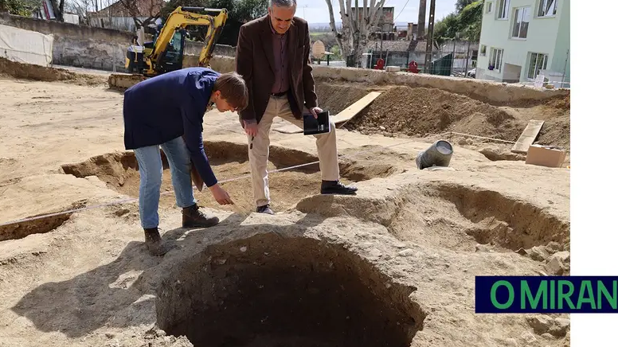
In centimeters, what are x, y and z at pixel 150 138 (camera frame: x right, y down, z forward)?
(-106, -23, 318)

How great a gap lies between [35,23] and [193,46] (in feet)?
20.5

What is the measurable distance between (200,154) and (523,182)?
3429 mm

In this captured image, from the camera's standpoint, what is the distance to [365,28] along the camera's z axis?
1579cm

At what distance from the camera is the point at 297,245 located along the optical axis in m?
3.67

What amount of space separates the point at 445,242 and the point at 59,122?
8062 mm

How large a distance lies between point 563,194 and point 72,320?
417 cm

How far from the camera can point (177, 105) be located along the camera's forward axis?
3.09 metres

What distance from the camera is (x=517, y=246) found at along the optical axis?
3.91 m

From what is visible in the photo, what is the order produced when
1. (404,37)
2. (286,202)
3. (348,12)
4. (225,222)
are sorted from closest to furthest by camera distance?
(225,222), (286,202), (348,12), (404,37)

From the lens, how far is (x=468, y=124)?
28.1ft

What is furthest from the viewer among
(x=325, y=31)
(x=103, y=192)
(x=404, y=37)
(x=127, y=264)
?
(x=325, y=31)

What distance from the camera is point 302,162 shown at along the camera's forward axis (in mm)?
6935

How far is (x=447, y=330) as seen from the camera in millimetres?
2590

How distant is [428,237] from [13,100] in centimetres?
1142

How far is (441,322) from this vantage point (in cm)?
265

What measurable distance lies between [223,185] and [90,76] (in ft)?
40.1

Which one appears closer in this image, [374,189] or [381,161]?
[374,189]

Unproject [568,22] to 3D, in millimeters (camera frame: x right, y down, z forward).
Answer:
(9100, -5296, 16010)

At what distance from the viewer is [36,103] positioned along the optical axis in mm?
11304

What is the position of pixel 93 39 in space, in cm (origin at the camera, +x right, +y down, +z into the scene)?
(-974, -608, 2138)

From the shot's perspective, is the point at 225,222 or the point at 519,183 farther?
the point at 519,183

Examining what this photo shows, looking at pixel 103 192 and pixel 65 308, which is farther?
pixel 103 192
